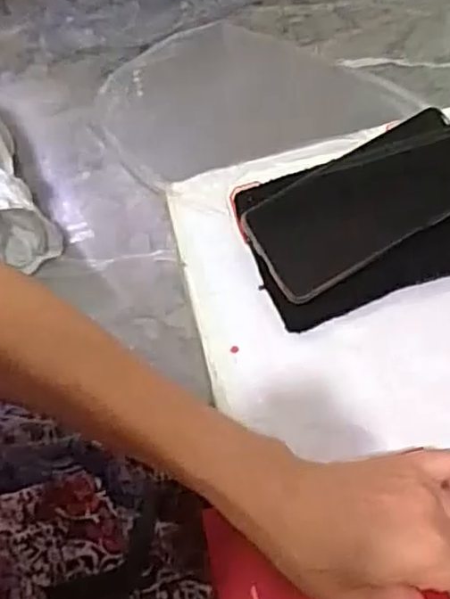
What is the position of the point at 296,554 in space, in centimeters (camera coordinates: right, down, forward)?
(3.6, 11.8, 32.2)

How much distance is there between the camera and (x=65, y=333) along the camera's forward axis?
35.3 centimetres

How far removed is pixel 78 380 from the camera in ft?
1.132

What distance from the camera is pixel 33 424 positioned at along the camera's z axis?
496 millimetres

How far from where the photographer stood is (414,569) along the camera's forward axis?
0.309 metres

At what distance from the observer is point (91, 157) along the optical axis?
148.0 cm

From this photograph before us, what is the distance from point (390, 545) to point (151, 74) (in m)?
0.509

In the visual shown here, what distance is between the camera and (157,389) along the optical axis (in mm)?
350

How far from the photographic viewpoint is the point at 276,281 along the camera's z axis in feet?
1.478

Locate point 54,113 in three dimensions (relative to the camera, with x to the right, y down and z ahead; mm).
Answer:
(-362, -417, 1554)

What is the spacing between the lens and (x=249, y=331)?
0.467 metres

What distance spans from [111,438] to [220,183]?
0.227 metres

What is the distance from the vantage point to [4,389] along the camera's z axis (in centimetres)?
36.8

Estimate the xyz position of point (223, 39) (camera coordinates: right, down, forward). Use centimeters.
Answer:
(0.1, -24.7, 63.0)
